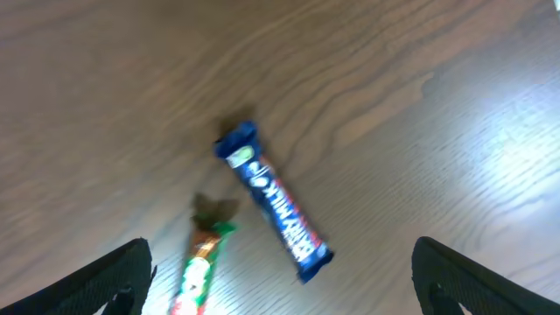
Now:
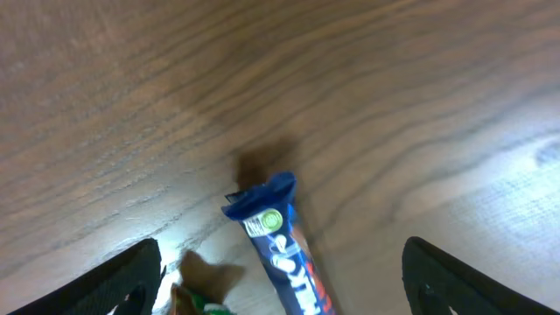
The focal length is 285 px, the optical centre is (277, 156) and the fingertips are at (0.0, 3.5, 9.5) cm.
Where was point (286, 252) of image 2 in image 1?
[258, 173]
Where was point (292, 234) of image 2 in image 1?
[261, 160]
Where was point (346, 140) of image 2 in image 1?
[286, 100]
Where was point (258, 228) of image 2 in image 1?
[237, 160]
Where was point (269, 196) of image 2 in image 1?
[243, 140]
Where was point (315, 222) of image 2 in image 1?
[279, 159]
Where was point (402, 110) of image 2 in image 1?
[318, 75]
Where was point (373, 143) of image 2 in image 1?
[305, 100]
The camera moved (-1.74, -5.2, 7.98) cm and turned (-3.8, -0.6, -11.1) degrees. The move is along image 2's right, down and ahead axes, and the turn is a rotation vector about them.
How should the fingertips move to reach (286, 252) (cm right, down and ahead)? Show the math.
Same point in image 1: (258, 173)
Lens distortion: small
Without the rotation = (258, 173) rotated by (3.8, 0.6, 11.1) degrees = (260, 151)
Shift in y = 151 − 252 = -101 px
Pixels from centre = 151 − 156 = -5 px
Depth = (focal length × move down − pixels from centre × move ahead) ÷ shift = (285 × (-5.2) − (-5) × 7.98) ÷ (-101) = (-1482 − (-39.9)) ÷ (-101) = -1442.1 ÷ (-101) = 14.3 cm
Right of the camera = (x − centre x) × depth ÷ focal length = (286 − 277) × 14.3 ÷ 285 = 0.5 cm
Down from the camera = (y − centre y) × depth ÷ focal length = (252 − 156) × 14.3 ÷ 285 = 4.8 cm
Offset = (right, down, depth) − fingertips = (0.5, 4.8, 14.3) − (0.0, 3.5, 9.5) = (0.5, 1.3, 4.8) cm
Between the fingers? no
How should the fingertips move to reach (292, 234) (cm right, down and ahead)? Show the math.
Same point in image 1: (261, 160)
Lens distortion: small
Without the rotation = (261, 160) rotated by (3.8, 0.6, 11.1) degrees = (265, 138)
Shift in y = 138 − 234 = -96 px
Pixels from centre = 138 − 156 = -18 px
Depth = (focal length × move down − pixels from centre × move ahead) ÷ shift = (285 × (-5.2) − (-18) × 7.98) ÷ (-96) = (-1482 − (-143.64)) ÷ (-96) = -1338.36 ÷ (-96) = 13.9 cm
Right of the camera = (x − centre x) × depth ÷ focal length = (292 − 277) × 13.9 ÷ 285 = 0.7 cm
Down from the camera = (y − centre y) × depth ÷ focal length = (234 − 156) × 13.9 ÷ 285 = 3.8 cm
Offset = (right, down, depth) − fingertips = (0.7, 3.8, 13.9) − (0.0, 3.5, 9.5) = (0.7, 0.3, 4.4) cm
Between the fingers? no
